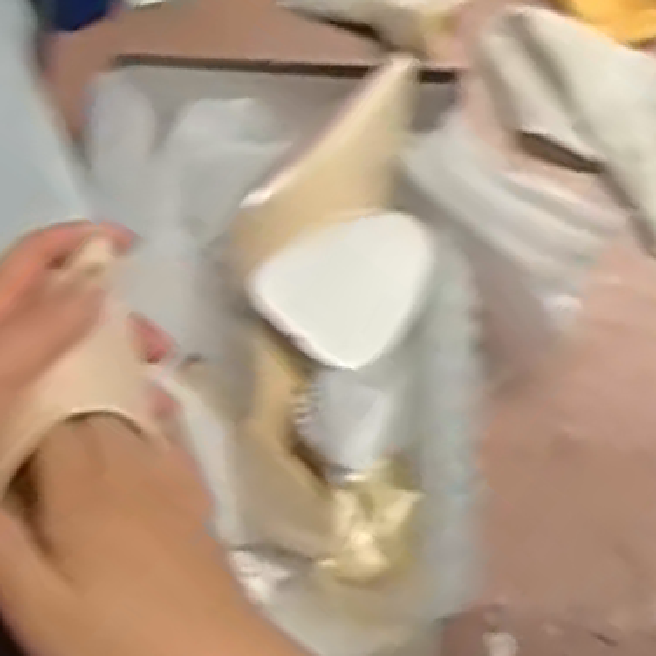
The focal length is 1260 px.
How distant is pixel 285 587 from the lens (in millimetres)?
651

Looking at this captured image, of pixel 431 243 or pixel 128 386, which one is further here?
pixel 431 243

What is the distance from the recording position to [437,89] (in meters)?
0.618

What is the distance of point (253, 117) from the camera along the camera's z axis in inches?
26.00

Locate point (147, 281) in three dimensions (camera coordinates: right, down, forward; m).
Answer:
(-0.090, -0.023, 0.634)

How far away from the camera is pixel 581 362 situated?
67.7 cm

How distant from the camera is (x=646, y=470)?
0.670 metres

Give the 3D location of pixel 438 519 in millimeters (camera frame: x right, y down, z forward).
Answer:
(49, 84, 566)

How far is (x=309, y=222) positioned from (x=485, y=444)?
16.2 centimetres

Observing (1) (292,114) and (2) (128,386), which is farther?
(1) (292,114)

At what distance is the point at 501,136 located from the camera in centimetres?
68.1

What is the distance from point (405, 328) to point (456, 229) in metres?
0.055

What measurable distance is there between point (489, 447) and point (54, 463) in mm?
287

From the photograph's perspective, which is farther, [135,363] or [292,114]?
[292,114]

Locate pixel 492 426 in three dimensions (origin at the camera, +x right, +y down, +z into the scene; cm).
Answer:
(8.8, 5.2, 67.5)

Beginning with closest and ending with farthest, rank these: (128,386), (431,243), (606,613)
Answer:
1. (128,386)
2. (431,243)
3. (606,613)

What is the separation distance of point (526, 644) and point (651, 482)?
107 millimetres

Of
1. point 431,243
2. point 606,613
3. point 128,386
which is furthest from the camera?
point 606,613

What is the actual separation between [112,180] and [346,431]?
0.168m

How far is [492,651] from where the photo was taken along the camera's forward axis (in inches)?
25.81

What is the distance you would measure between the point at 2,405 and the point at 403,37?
13.29 inches

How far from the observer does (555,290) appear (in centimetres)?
58.9

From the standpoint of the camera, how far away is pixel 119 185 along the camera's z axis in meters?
0.623
